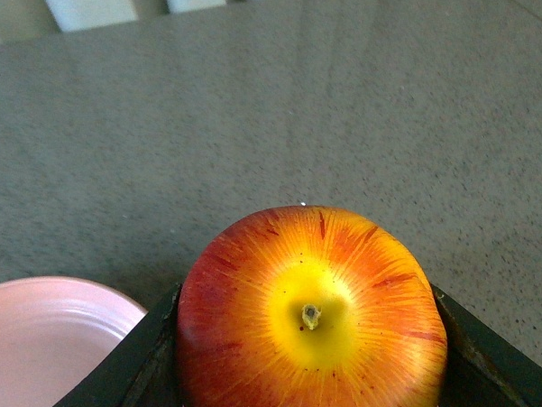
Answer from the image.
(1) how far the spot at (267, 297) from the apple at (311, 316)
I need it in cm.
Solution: 1.0 cm
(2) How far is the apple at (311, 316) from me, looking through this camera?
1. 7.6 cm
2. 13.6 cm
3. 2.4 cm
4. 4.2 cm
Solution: 1
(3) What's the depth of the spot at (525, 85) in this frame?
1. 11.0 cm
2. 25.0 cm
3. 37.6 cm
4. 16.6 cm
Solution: 3
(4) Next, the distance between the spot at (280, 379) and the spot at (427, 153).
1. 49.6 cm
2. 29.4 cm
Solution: 2
